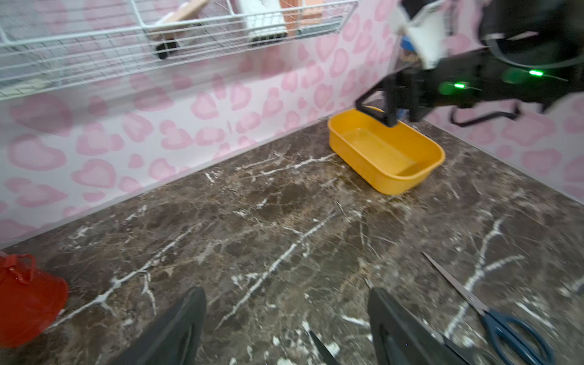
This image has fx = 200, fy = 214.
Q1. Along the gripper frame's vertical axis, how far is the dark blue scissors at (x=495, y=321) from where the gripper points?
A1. down: 20.6 centimetres

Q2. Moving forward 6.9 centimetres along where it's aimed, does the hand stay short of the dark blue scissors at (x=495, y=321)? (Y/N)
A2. Y

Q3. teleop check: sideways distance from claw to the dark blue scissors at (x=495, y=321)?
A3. right: 29.6 centimetres

